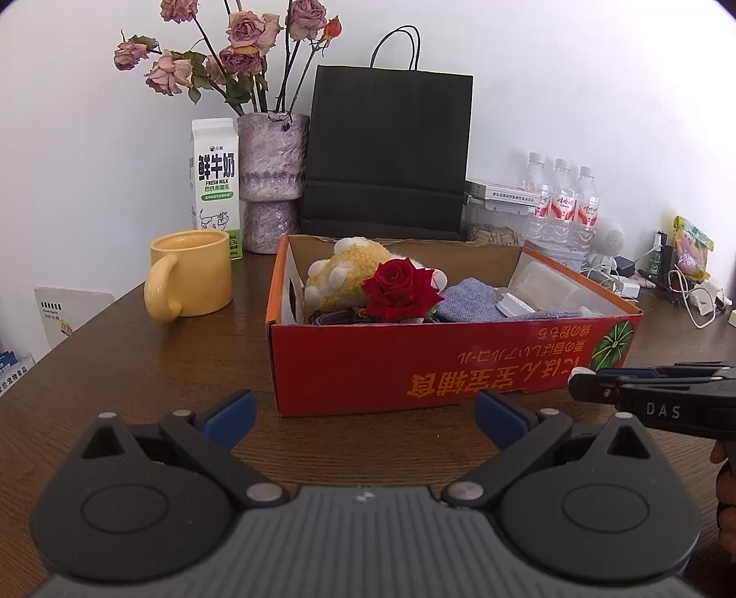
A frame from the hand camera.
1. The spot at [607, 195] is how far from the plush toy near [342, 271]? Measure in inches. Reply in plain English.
distance from the plush toy near [342, 271] to the spot at [607, 195] is roughly 26.2 inches
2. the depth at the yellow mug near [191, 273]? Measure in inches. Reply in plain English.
The yellow mug near [191, 273] has a depth from the camera of 12.5 inches.
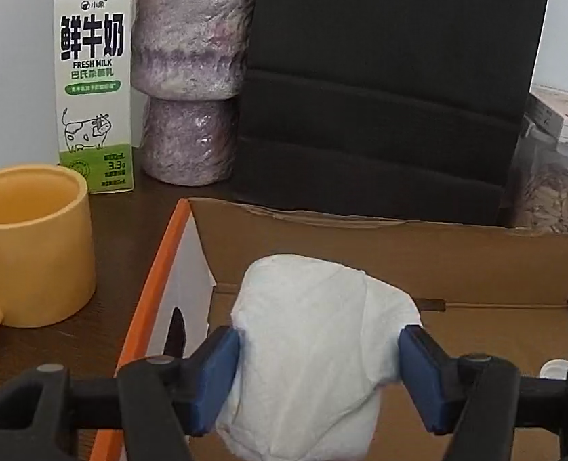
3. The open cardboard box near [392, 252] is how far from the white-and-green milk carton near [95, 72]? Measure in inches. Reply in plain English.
distance from the white-and-green milk carton near [95, 72] to the open cardboard box near [392, 252] is roughly 11.8 inches
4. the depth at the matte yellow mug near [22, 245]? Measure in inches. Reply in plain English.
The matte yellow mug near [22, 245] has a depth from the camera of 10.6 inches.
